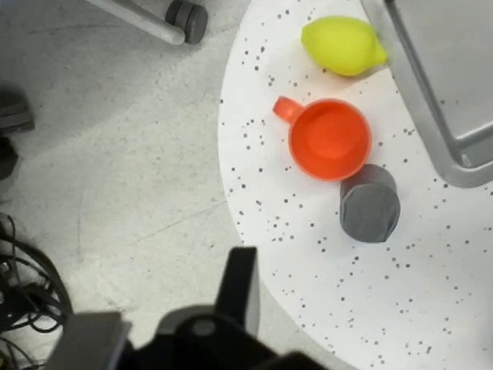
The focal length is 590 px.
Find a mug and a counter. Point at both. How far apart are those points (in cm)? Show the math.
Mug: pixel (329, 140), depth ≈ 43.1 cm
Counter: pixel (465, 264), depth ≈ 46.1 cm
Difference in the image plane ≈ 14.3 cm
Depth difference = 46.1 - 43.1 = 3.0 cm
Total distance = sqrt(difference in the image plane^2 + depth difference^2) = sqrt(14.3^2 + 3.0^2) = 14.6 cm
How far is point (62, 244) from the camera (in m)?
1.097
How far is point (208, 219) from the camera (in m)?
1.058
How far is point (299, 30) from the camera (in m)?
0.428
